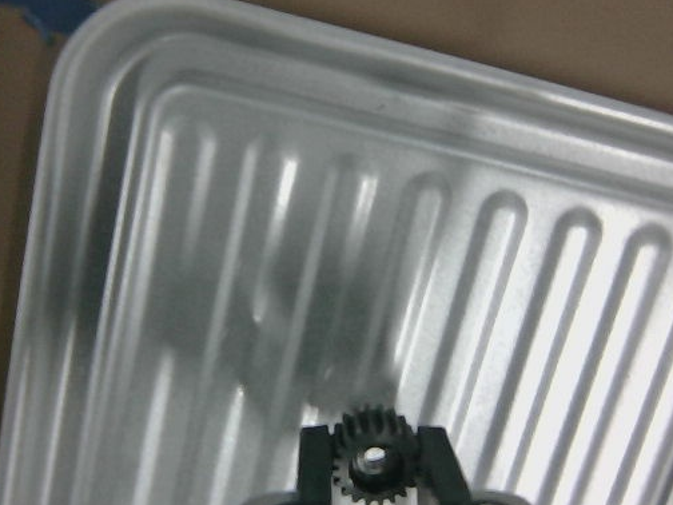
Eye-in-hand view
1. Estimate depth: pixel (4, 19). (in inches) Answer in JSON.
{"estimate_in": 5.6}
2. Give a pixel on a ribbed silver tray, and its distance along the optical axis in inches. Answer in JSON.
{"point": [299, 190], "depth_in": 6.1}
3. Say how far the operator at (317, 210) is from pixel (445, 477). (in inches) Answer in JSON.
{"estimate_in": null}
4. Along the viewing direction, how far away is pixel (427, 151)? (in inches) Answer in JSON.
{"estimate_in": 6.1}
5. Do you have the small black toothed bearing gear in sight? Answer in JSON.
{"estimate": true}
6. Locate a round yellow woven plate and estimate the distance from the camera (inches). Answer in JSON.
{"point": null, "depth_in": null}
